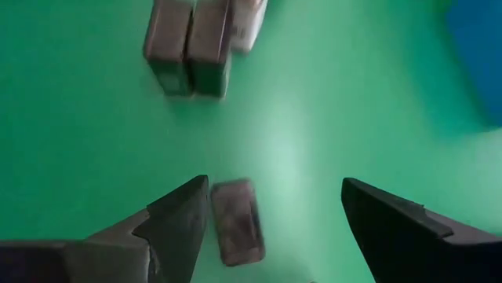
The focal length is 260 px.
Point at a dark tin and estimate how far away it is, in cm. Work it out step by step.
Location: (236, 222)
Endpoints: (230, 181), (244, 263)
Span in the image = sqrt((244 - 230)^2 + (263 - 181)^2) = 83 px
Actual span ≈ 5.5 cm
Distance = focal length * actual span / span in the image = 260 * 5.5 / 83 = 17.2 cm
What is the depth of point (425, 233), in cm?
6.2
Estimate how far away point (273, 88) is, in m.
0.284
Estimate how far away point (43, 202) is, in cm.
23.1
